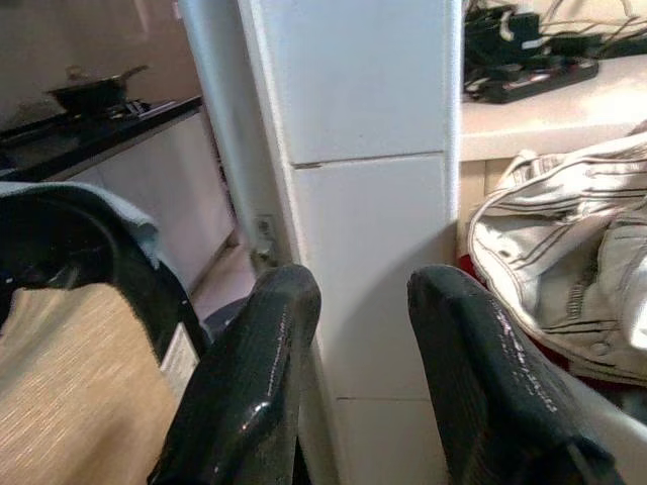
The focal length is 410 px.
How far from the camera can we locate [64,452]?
0.565 feet

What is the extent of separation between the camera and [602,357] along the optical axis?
22.6 centimetres

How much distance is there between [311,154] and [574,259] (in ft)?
0.659

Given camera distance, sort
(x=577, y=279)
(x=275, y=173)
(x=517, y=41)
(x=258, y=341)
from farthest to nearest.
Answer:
(x=517, y=41) → (x=275, y=173) → (x=577, y=279) → (x=258, y=341)

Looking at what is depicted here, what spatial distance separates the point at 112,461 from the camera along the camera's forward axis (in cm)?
19.5

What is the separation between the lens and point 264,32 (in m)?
0.280

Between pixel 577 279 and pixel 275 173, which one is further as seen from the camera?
pixel 275 173

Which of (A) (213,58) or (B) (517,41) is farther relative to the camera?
(B) (517,41)

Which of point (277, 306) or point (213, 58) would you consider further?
point (213, 58)

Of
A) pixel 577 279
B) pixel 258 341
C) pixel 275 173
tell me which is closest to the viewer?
pixel 258 341

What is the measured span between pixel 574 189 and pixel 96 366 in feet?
1.036

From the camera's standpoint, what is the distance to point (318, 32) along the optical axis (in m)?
0.279

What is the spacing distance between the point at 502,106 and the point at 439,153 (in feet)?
1.084

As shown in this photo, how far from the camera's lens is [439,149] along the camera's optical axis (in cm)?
31.8

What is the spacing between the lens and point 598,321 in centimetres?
23.4

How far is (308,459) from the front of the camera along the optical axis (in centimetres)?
54.3

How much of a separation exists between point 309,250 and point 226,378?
0.312 metres

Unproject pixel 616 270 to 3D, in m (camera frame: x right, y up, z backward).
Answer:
(0.164, -0.016, -0.233)

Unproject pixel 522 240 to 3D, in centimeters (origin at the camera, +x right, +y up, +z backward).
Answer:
(13.4, 0.0, -28.4)

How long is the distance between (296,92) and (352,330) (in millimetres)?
238

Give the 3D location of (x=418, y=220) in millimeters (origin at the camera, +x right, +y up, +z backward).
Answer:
(77, 18, -350)

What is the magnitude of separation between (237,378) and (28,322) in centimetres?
17.0

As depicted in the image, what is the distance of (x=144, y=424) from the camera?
22.2 cm
